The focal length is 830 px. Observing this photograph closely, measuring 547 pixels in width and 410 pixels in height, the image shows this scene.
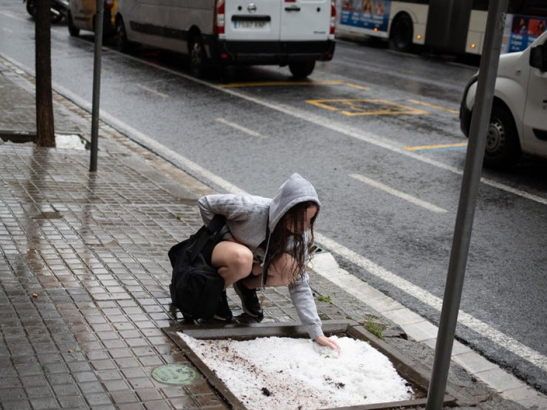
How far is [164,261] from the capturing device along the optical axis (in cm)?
583

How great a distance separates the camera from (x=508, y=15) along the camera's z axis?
63.6ft

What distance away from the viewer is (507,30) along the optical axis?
2006cm

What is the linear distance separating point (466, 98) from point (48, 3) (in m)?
5.01

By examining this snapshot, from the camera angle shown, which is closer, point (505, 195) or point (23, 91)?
point (505, 195)

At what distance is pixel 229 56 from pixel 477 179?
12.2 m

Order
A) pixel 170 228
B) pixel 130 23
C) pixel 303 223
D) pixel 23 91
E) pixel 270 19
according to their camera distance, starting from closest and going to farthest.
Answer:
pixel 303 223
pixel 170 228
pixel 23 91
pixel 270 19
pixel 130 23

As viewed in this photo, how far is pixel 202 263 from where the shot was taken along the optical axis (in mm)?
4673

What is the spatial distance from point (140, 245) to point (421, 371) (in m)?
2.53

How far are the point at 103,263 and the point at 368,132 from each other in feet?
21.8

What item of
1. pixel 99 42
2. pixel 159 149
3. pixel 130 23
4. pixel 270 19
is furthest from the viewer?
pixel 130 23

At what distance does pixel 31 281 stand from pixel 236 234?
1402 mm

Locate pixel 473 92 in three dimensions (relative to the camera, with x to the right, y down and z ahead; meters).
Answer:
(2.42, -1.36, 10.04)

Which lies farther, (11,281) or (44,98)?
(44,98)

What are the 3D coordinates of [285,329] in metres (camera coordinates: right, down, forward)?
(0.07, 0.72, 4.77)

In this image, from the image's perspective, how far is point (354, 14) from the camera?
2621 centimetres

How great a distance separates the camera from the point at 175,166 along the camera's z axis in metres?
9.29

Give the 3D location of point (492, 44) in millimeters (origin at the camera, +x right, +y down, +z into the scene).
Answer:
(886, -649, 3343)

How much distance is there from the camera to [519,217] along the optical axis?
7.97 metres

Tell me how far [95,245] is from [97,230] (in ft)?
1.27

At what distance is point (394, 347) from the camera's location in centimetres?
493

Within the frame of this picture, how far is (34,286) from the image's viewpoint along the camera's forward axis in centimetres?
509

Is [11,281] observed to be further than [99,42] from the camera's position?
No
